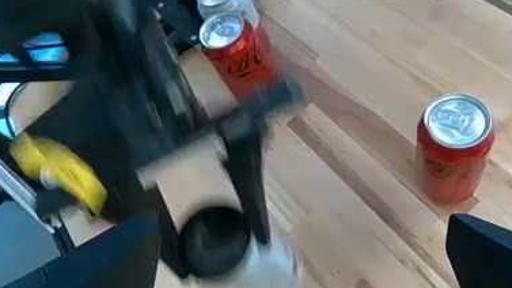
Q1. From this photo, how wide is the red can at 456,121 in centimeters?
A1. ~6.0 cm.

